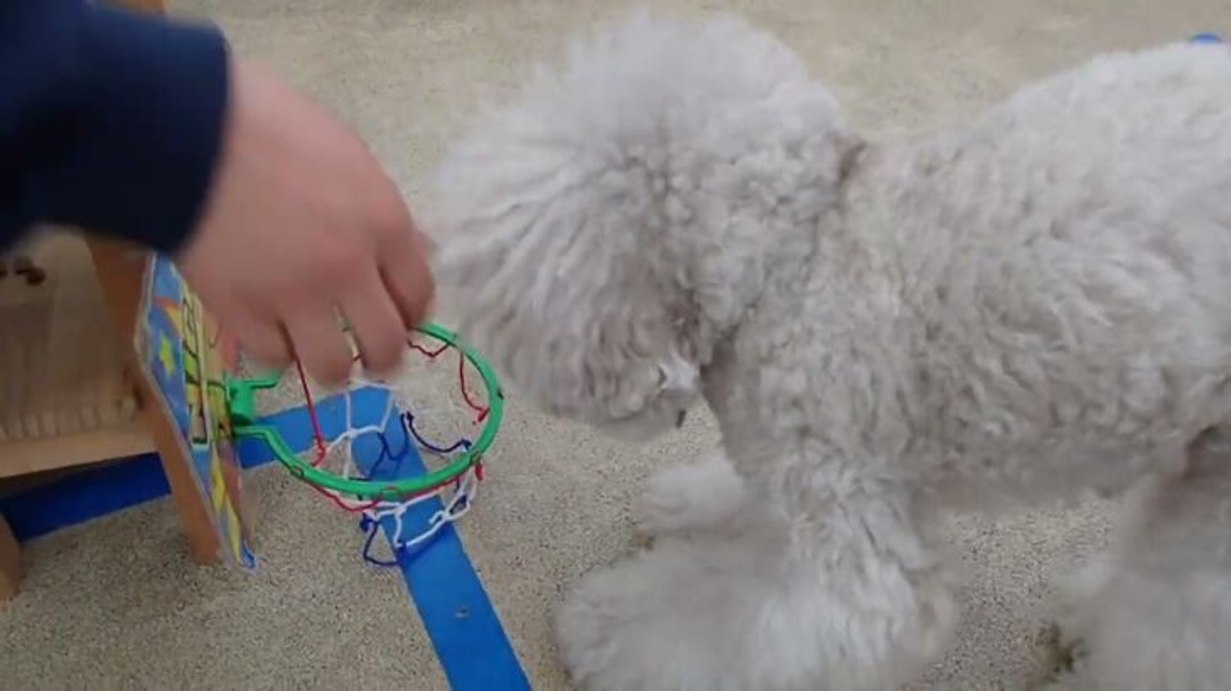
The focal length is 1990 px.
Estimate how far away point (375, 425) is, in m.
1.258
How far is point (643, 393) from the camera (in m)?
0.950
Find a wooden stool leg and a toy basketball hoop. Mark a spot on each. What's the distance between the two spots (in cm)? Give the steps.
Wooden stool leg: pixel (155, 415), depth ≈ 109.5 cm
Toy basketball hoop: pixel (385, 435), depth ≈ 125.4 cm
Difference across the image ≈ 10.9 cm
Depth difference = 125.4 − 109.5 = 15.9 cm
Distance = √(difference across the image² + depth difference²) = √(10.9² + 15.9²) = 19.3 cm
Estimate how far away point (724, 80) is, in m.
0.923
